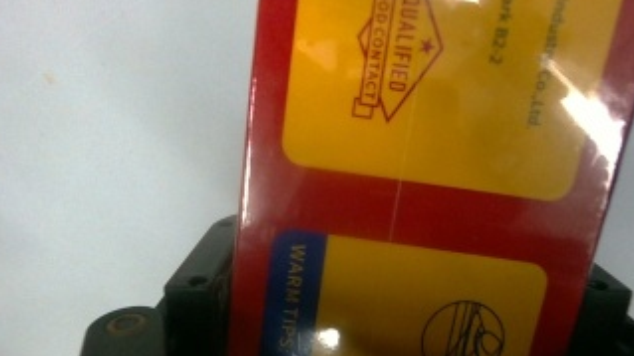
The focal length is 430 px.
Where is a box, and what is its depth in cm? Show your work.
Pixel: (444, 96)
Edges: (240, 208), (597, 235)
Size in pixels = √((597 − 240)² + (235 − 208)²) = 358 px
Real size ≈ 4.7 cm
Distance from the camera = focal length × real size ÷ size in pixels = 430 × 4.7 ÷ 358 = 5.6 cm
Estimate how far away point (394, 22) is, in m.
0.052
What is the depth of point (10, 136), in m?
0.119
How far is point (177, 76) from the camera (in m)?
0.113
